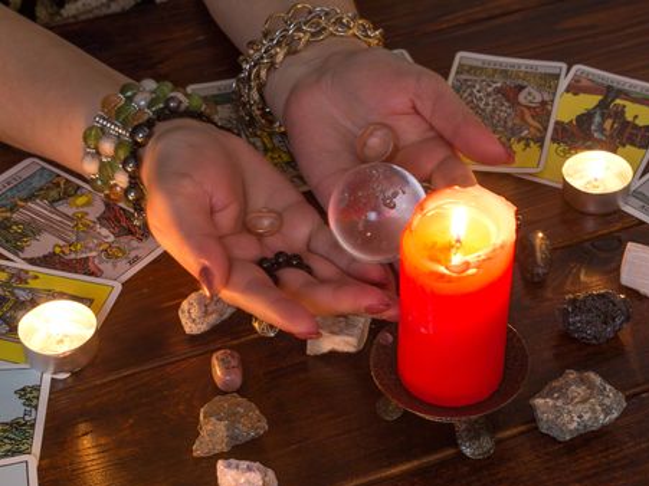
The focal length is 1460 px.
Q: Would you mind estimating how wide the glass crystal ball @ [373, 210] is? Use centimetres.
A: 5
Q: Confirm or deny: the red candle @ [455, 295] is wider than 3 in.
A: no
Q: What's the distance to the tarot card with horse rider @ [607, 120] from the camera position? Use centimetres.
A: 87
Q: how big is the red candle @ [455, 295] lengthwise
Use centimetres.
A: 9
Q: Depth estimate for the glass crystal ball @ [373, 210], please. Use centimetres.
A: 72
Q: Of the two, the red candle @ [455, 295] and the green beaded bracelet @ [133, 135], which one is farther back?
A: green beaded bracelet
